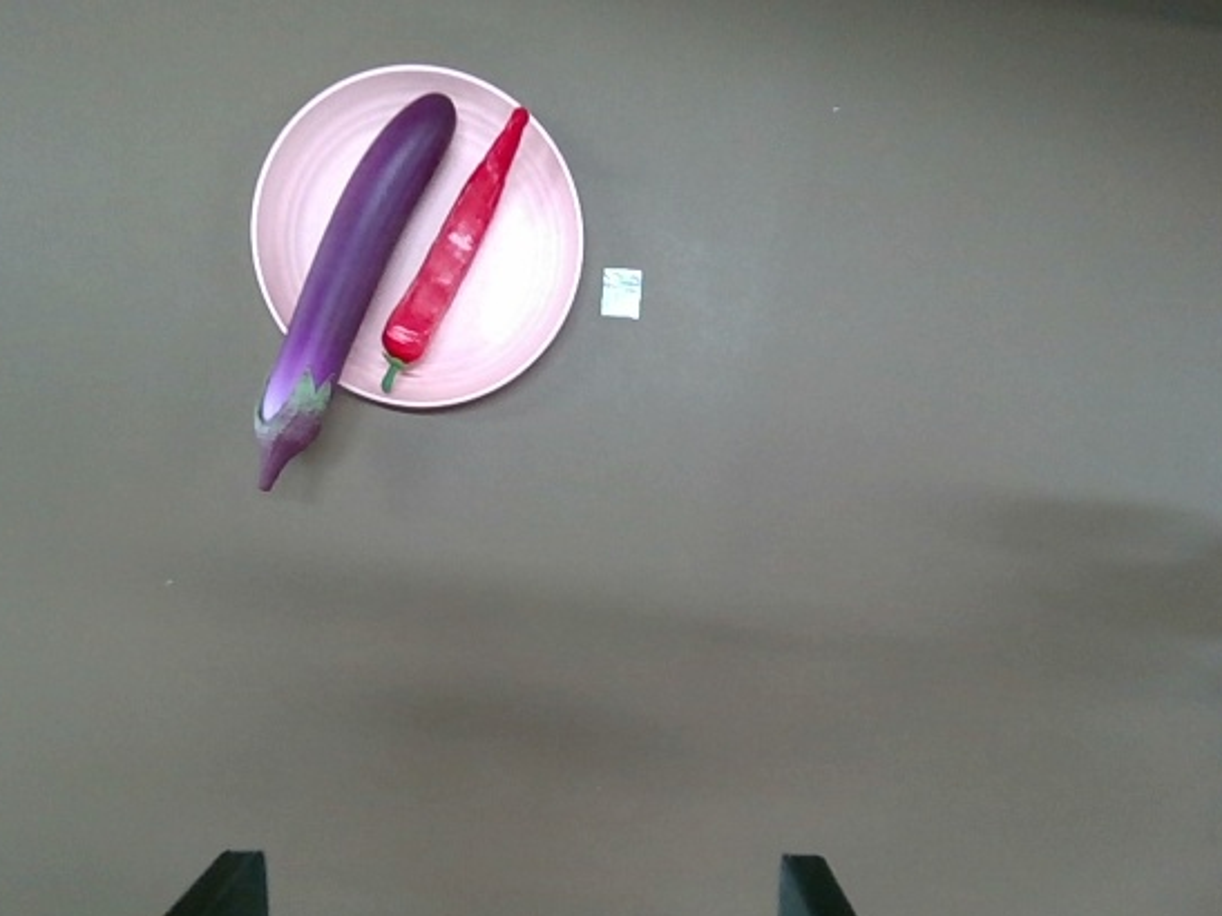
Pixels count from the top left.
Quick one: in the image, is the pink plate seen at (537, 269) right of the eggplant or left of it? Right.
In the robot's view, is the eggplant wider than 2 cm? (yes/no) Yes.
